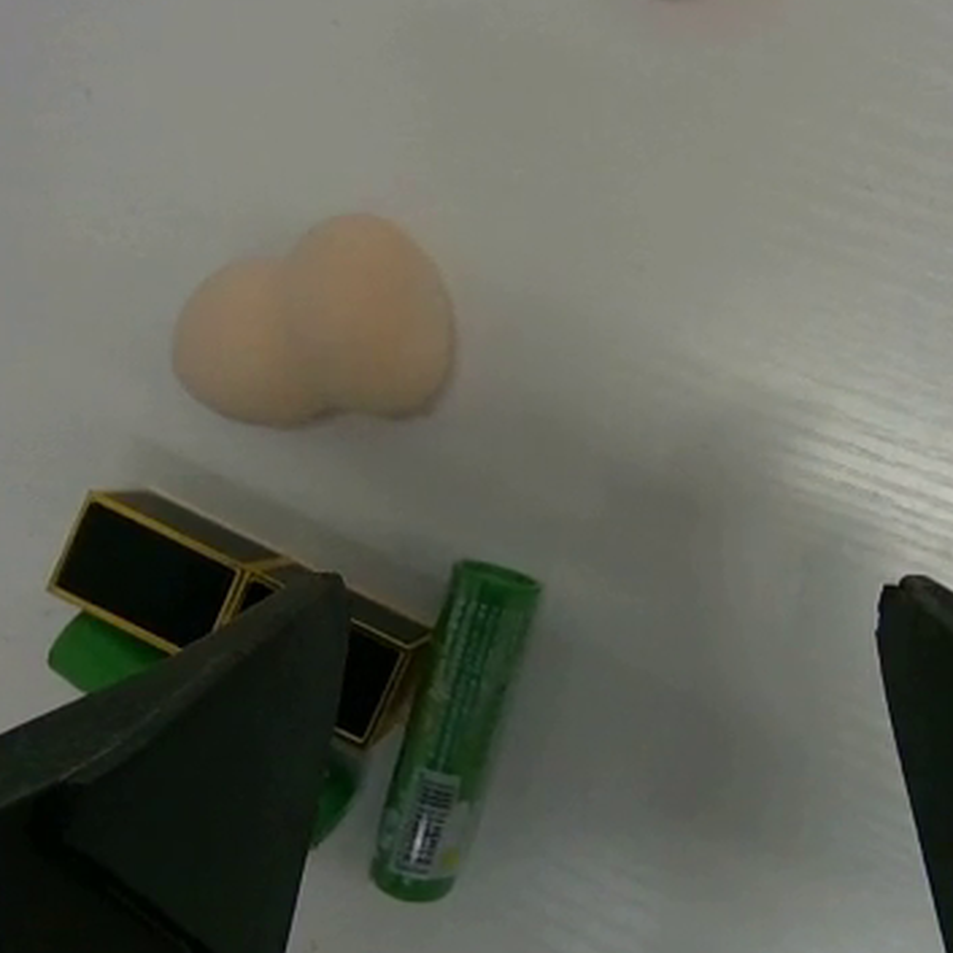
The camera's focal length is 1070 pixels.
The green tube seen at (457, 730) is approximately 1.7 cm in width.
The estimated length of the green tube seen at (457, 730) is 6.8 cm.
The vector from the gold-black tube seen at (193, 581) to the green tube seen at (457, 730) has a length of 6.0 cm.
